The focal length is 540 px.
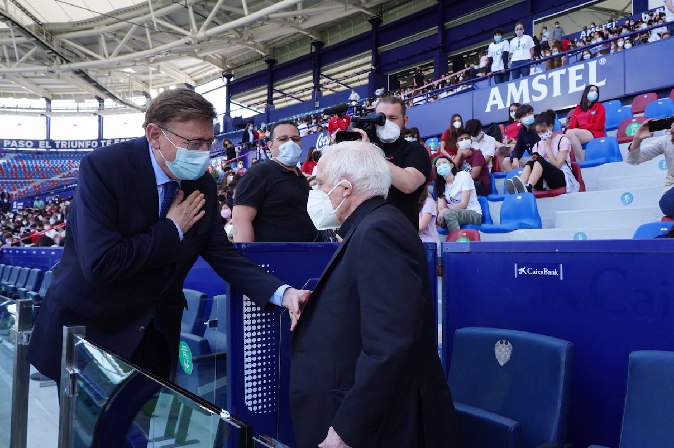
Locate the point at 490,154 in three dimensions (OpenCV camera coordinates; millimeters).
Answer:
(2091, -953, 7377)

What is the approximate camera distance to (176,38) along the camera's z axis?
2225 cm

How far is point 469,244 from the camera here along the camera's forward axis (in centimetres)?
248

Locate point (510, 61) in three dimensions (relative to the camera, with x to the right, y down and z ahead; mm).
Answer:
(3280, -3076, 10218)

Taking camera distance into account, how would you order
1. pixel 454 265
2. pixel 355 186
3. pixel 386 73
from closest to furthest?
pixel 355 186
pixel 454 265
pixel 386 73

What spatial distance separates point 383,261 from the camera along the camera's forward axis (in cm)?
137

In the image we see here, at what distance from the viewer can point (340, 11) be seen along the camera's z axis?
762 inches

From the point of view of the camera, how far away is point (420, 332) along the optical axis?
1335 mm

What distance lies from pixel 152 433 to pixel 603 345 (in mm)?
1580

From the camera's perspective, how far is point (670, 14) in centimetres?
832

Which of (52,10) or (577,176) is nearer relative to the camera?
(577,176)

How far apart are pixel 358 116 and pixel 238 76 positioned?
80.0 ft

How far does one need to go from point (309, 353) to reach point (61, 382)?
86 centimetres

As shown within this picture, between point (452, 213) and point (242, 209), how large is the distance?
9.88 feet

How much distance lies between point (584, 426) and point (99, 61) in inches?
953

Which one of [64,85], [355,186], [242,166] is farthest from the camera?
[64,85]

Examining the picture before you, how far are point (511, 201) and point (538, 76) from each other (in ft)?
15.1

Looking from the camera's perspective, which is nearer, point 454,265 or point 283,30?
point 454,265

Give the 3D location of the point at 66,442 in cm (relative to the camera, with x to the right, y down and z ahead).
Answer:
(-86, 70, 173)

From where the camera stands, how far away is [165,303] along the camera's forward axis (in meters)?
1.81

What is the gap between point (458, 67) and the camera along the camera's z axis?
1725 cm

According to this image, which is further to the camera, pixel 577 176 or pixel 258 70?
pixel 258 70

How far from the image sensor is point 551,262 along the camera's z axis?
2.12 metres
